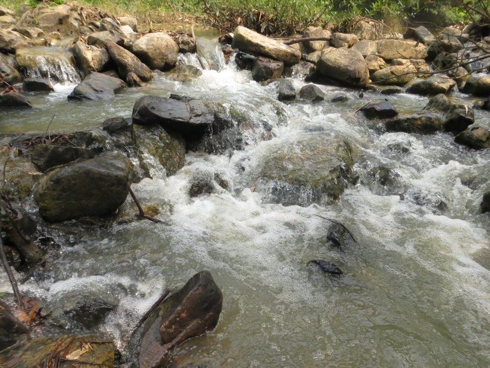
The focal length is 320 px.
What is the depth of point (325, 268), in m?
3.389
